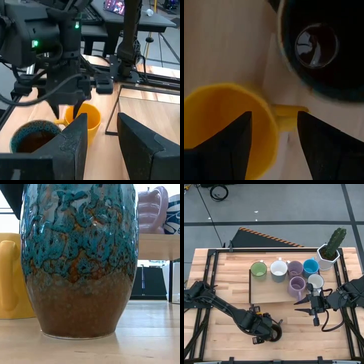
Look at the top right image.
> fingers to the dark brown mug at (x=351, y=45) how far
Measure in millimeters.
126 millimetres
